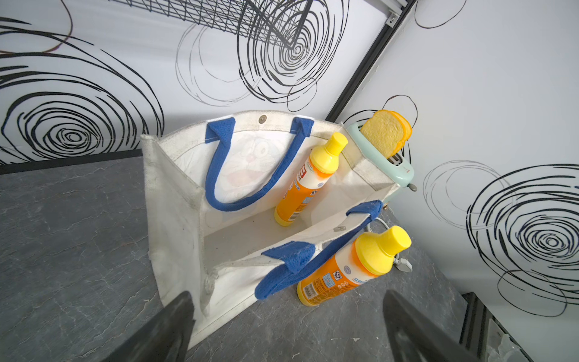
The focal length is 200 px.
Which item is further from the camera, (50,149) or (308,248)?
(50,149)

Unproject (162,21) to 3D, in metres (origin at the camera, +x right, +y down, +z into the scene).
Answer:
(-0.206, -0.249, 0.331)

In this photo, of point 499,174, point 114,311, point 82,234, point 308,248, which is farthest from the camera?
point 499,174

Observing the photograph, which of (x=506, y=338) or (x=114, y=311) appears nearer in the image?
(x=114, y=311)

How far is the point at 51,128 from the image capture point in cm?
34.4

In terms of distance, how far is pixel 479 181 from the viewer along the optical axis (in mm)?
565

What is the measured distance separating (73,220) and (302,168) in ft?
1.225

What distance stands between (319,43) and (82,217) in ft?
2.021

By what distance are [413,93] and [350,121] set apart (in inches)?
9.01

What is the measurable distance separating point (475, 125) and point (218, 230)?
702mm

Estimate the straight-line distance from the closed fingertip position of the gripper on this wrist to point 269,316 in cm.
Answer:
30.8

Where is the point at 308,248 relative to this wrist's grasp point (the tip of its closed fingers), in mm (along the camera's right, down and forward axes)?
(19, 4, 87)

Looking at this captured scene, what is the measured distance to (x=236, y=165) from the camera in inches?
12.84

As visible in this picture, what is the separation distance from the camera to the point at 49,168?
341 millimetres

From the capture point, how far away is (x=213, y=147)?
0.812 ft

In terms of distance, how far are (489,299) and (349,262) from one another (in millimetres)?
650

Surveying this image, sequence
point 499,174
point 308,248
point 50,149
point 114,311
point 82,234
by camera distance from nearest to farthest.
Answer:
point 308,248
point 114,311
point 82,234
point 50,149
point 499,174

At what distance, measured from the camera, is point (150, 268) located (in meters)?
0.321

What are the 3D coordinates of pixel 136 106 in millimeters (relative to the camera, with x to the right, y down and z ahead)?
(-299, -143, 400)

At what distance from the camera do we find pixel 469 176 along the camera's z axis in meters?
0.578

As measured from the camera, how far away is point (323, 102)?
0.751 m

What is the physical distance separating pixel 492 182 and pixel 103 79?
904 mm

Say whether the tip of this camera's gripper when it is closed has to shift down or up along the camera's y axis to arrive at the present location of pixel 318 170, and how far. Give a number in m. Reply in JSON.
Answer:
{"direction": "up", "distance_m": 0.070}

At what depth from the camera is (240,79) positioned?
490 millimetres

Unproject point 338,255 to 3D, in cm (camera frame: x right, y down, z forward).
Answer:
(7.6, 10.2, 30.4)

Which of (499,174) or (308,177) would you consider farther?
(499,174)

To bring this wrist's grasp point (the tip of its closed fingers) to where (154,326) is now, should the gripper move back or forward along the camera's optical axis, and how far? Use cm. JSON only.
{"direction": "back", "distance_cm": 2.4}
